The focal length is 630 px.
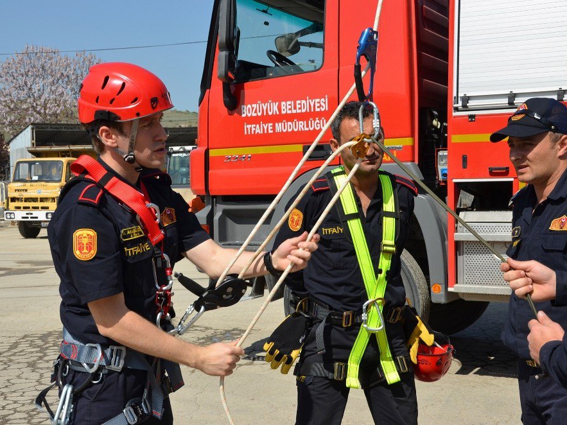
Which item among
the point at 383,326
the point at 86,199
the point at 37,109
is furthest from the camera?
the point at 37,109

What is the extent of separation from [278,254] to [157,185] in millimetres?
567

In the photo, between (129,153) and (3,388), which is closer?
(129,153)

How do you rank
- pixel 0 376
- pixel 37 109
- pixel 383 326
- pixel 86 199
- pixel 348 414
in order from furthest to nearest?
pixel 37 109 > pixel 0 376 > pixel 348 414 > pixel 383 326 > pixel 86 199

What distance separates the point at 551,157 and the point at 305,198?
3.68ft

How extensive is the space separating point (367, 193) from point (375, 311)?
0.57 meters

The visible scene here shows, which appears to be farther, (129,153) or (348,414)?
(348,414)

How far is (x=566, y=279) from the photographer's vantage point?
92.3 inches

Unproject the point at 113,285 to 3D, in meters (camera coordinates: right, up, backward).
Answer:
(-0.54, -0.23, -2.00)

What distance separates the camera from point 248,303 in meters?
8.07

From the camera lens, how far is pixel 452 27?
4661mm

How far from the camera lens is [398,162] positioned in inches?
89.4

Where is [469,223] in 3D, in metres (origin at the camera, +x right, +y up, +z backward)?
(1.38, -0.08, -4.69)

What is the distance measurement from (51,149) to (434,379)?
2234cm

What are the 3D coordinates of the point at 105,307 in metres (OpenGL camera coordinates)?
(-0.57, -0.30, -2.01)

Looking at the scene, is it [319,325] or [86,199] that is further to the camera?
[319,325]

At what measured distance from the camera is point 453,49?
4.67m

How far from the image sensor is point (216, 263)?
2.68 m

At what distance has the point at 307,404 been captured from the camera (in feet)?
9.27

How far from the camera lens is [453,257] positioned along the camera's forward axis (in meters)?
4.73

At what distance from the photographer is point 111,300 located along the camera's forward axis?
202 cm

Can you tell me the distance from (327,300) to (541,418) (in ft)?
3.27

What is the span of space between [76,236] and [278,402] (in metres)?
2.93
